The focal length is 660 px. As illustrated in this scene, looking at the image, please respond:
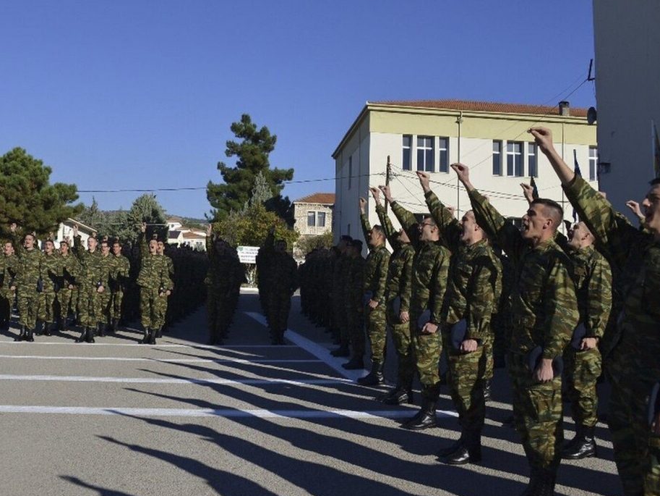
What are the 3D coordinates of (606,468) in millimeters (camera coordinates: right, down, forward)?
(2233, 1787, 5493)

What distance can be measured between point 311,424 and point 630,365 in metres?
3.86

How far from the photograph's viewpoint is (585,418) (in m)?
5.71

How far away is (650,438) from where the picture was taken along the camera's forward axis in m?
3.16

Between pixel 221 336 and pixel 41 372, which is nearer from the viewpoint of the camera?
pixel 41 372

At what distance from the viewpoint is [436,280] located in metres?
6.34

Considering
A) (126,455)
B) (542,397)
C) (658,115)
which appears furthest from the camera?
(658,115)

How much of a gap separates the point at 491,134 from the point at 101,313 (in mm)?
28521

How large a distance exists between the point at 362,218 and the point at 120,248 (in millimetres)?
7227

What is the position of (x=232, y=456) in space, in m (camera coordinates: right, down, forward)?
(-0.82, 1.74, 5.43)

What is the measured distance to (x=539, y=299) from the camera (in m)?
4.50

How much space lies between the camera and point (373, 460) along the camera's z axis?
5.48 meters

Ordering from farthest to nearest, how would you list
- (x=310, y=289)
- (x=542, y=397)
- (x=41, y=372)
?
(x=310, y=289), (x=41, y=372), (x=542, y=397)

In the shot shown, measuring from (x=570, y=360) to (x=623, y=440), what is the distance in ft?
7.16

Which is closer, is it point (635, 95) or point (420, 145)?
point (635, 95)

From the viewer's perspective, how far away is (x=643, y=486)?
127 inches

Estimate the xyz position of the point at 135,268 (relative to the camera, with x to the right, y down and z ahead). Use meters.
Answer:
(-4.77, 0.51, 15.80)

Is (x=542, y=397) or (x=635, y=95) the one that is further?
(x=635, y=95)

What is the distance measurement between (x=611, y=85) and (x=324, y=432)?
10.6 metres

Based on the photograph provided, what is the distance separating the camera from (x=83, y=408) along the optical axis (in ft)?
22.7

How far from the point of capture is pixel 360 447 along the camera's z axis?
5.85 meters

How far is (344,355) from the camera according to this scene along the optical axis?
11.7 meters

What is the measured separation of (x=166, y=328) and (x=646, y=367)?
1394 cm
